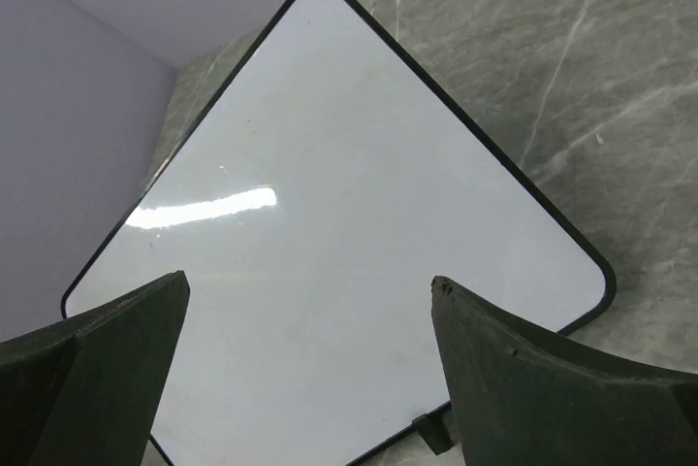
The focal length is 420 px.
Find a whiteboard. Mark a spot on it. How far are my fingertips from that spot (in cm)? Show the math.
Where the fingertips would meet: pixel (306, 284), depth ≈ 14.9 cm
Whiteboard: pixel (336, 193), depth ≈ 31.1 cm
Ahead = object depth - fingertip depth = 31.1 - 14.9 = 16.2 cm
Right of the fingertips ≈ 1.6 cm
Down from the fingertips ≈ -4.6 cm
Total distance = √(ahead² + right² + down²) = √(16.2² + 1.6² + (-4.6)²) = 16.9 cm
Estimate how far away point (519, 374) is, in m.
0.082
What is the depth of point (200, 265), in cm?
36.6
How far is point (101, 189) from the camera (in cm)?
80.8
